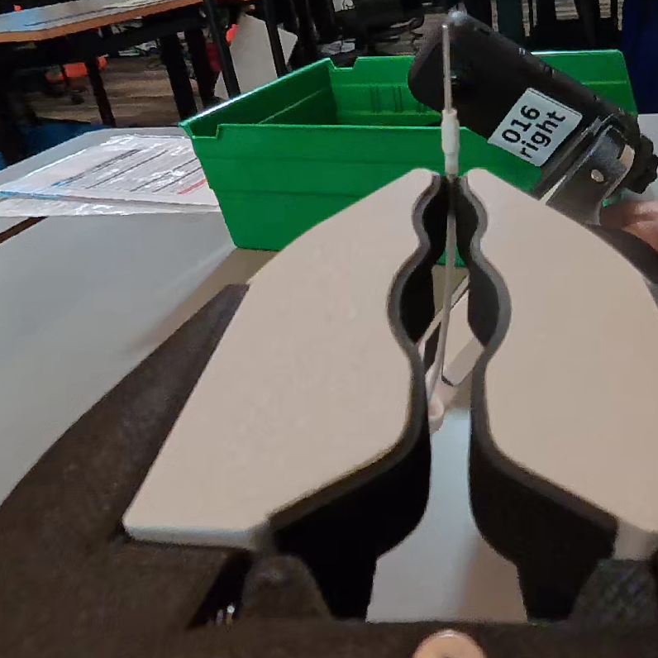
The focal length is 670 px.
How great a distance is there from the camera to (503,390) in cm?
7.8

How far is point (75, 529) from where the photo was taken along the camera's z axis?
74 millimetres

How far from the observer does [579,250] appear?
0.313ft

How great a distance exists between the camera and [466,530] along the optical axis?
270 millimetres

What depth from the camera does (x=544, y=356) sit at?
8.1cm

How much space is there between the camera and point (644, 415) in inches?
2.84

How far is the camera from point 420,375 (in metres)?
0.08

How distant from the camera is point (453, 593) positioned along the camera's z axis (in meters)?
0.25
